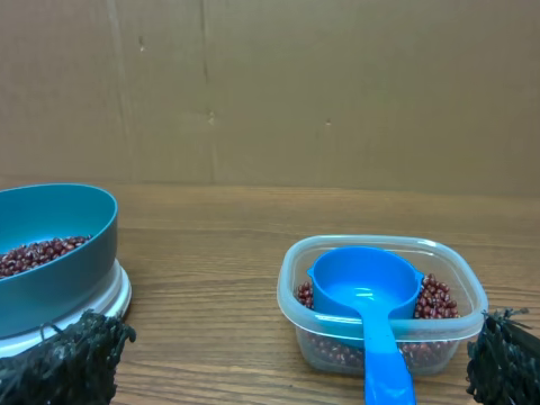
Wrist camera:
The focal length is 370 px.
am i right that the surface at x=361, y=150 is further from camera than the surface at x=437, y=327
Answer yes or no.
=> yes
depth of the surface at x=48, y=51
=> 592mm, roughly.
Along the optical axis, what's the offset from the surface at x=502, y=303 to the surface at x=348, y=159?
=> Around 249mm deeper.
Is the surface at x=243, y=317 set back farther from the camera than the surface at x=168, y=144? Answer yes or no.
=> no
